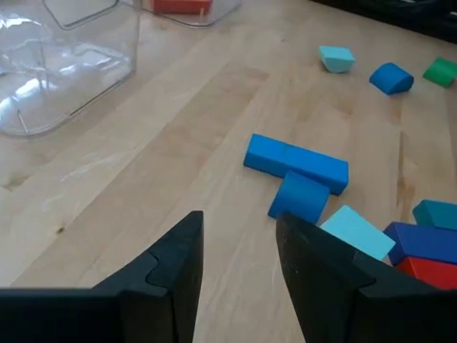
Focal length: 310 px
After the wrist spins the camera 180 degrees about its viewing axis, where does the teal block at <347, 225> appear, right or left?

left

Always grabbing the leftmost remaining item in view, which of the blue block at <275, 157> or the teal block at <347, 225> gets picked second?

the teal block

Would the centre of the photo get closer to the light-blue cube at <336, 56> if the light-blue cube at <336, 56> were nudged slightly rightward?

no

